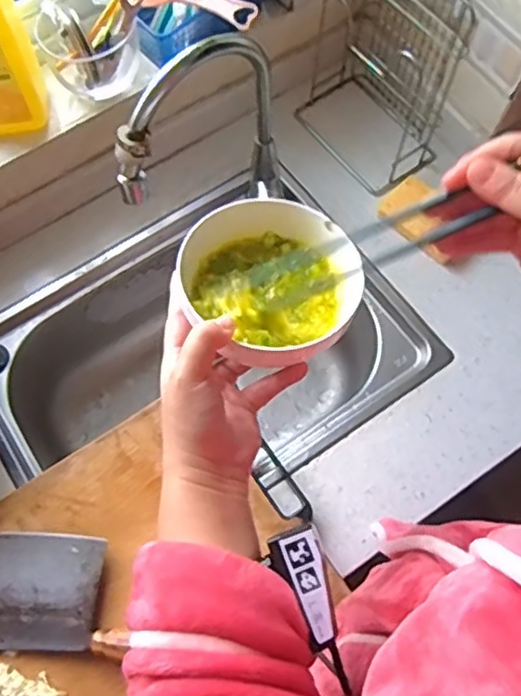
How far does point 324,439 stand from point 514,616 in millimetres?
437

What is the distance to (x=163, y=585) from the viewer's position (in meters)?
0.37

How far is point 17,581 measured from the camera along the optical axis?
0.61 metres

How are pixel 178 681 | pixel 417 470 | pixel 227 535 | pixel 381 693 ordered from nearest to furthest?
pixel 381 693, pixel 178 681, pixel 227 535, pixel 417 470

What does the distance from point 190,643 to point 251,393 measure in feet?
0.59

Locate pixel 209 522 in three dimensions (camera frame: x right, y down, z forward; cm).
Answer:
(-3.2, 10.8, 40.2)

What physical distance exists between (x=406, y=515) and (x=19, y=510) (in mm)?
394

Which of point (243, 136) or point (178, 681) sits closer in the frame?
point (178, 681)

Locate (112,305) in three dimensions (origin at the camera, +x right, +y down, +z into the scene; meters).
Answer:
(-0.194, -0.055, 0.838)

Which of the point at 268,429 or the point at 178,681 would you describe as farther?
the point at 268,429

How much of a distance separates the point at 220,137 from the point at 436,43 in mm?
273

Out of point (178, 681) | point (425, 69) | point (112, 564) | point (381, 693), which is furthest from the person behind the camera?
point (425, 69)

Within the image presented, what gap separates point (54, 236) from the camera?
0.82 m

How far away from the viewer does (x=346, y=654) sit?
18.28 inches

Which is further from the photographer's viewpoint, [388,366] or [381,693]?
[388,366]

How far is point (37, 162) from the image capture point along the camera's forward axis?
73.7cm

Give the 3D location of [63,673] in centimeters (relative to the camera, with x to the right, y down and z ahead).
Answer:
(-18.0, 29.7, 58.8)

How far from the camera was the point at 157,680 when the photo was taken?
13.87 inches

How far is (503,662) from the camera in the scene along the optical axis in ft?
0.87

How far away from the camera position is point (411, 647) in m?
0.32

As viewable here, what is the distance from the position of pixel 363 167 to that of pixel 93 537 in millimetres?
575

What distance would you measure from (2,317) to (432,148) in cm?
59.5

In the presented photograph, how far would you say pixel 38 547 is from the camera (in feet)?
2.05
